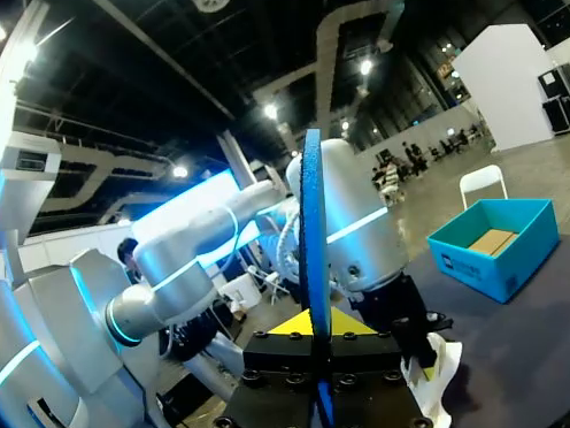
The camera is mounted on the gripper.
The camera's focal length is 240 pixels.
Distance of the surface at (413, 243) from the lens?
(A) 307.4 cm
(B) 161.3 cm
(A)

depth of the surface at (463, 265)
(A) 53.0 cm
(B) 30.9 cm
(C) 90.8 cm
(A)

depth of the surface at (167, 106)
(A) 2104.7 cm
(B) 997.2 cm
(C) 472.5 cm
(C)

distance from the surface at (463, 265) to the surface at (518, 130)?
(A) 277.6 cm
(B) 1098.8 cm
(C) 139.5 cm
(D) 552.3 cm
(D)

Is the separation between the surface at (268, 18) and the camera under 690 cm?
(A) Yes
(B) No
(A)

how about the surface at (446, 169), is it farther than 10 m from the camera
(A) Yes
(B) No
(B)

